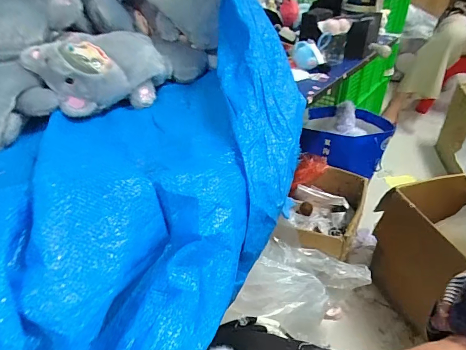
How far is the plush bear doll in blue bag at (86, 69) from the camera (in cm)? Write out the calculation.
Edge pixels: (25, 69), (156, 48)
Actual span ≈ 19.3 cm
Span in the image = sqrt((156 - 25)^2 + (69 - 48)^2) = 133 px
Focal length ≈ 350 px
Distance = focal length * actual span / span in the image = 350 * 19.3 / 133 = 50.8 cm
